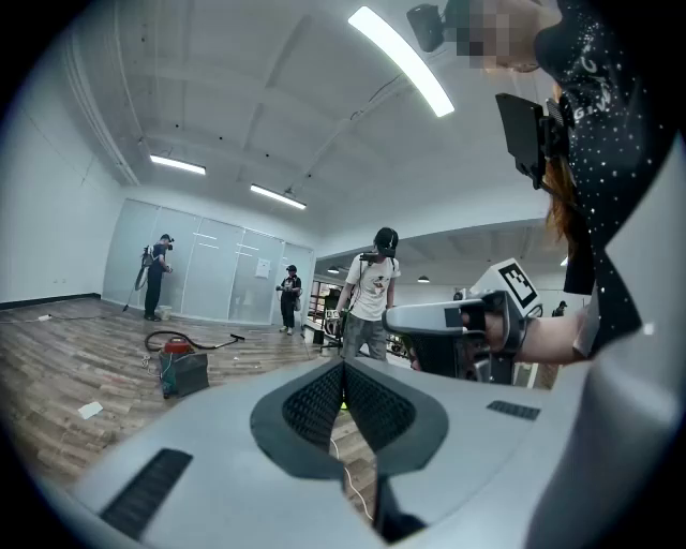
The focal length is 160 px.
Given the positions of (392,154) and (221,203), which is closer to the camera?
(392,154)

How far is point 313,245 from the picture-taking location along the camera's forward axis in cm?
508.1

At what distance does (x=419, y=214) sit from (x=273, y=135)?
3219 millimetres

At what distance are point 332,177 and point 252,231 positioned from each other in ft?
8.266

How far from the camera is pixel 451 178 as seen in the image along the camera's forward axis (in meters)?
2.174

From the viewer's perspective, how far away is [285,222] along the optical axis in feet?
14.853

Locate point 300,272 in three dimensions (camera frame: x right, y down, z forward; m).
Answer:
(-1.270, -0.071, 4.800)

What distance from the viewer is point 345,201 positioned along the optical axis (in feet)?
14.194

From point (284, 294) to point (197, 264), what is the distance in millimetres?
2287

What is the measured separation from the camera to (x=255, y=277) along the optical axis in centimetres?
399.5

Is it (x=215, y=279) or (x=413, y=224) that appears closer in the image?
(x=413, y=224)

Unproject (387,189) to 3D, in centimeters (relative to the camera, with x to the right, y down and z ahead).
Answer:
(99.4, -190.8, 326.4)

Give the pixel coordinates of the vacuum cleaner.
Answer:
[182,368]

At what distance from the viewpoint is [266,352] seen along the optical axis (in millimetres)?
2321

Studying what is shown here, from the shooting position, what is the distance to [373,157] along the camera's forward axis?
2869 millimetres

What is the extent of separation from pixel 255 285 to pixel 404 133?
15.567ft

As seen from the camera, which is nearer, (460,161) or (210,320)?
(460,161)

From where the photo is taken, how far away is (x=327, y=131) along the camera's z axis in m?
2.400
